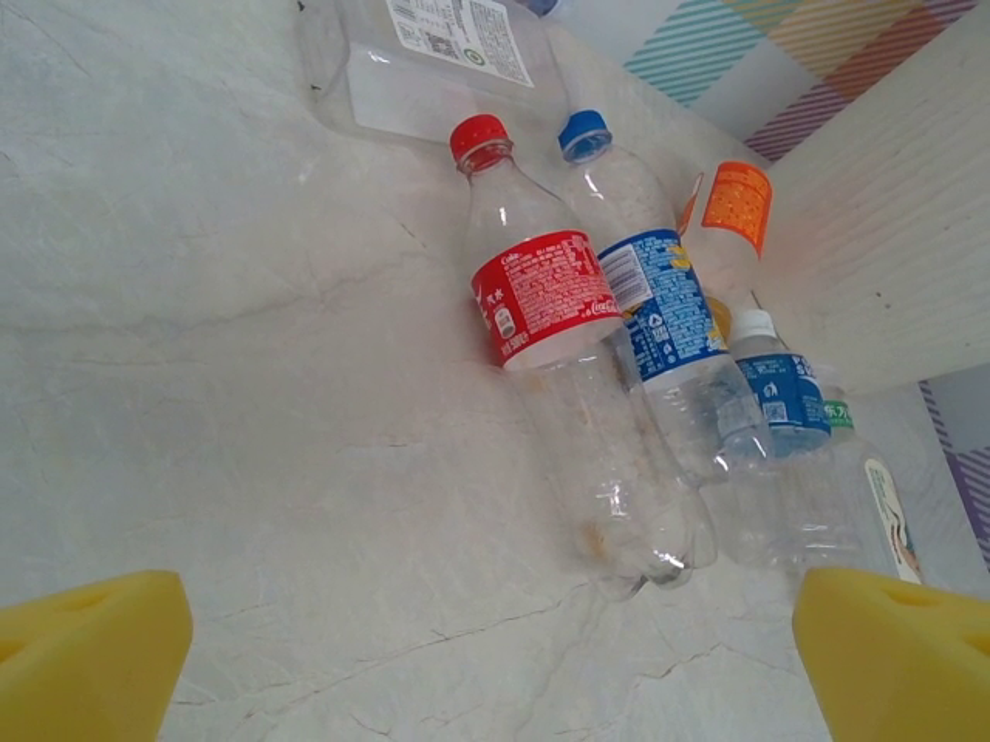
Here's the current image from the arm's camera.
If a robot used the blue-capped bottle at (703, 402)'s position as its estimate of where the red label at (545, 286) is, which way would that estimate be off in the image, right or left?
right
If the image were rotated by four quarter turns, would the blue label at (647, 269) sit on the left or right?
right
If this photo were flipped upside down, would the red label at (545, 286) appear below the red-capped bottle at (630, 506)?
yes
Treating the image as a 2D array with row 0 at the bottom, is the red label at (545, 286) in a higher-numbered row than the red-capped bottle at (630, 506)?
yes
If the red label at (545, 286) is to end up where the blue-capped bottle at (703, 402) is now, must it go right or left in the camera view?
right
